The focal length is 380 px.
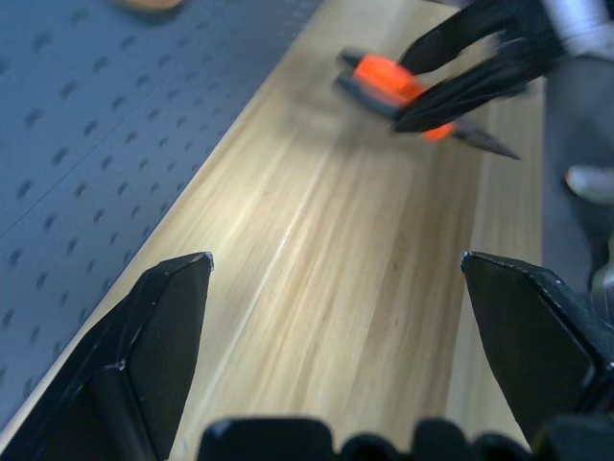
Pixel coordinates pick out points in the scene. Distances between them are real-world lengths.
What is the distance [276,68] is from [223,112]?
0.375 ft

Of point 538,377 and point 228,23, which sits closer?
point 538,377

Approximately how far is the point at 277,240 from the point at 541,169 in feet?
0.844

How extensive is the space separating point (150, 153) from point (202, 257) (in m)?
0.188

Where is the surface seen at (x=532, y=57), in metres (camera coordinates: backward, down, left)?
(-0.199, -0.094, -0.120)

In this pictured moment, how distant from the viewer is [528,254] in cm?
30.1

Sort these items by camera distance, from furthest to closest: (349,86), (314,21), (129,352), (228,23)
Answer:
(314,21)
(228,23)
(349,86)
(129,352)

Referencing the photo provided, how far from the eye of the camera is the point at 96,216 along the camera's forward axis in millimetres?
229

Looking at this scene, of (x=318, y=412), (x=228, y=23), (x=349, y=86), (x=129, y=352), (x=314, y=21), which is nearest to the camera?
(x=129, y=352)

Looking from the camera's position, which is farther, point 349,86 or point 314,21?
point 314,21

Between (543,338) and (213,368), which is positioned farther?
(213,368)

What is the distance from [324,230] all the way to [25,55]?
21.0 centimetres

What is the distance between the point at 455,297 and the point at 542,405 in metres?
0.217

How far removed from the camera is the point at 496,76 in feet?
0.662

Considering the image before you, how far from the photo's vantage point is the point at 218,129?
0.341 meters

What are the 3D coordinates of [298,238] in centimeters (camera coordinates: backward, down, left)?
(-29.8, 0.4, 0.6)

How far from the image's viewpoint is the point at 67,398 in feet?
0.183

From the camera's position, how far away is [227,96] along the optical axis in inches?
13.26

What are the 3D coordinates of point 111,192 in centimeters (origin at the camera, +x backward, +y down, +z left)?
(-23.5, -2.5, 12.2)

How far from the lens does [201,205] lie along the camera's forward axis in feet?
1.016

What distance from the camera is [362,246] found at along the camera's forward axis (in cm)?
29.8

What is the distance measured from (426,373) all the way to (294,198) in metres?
0.167

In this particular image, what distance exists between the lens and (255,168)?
33.5 cm
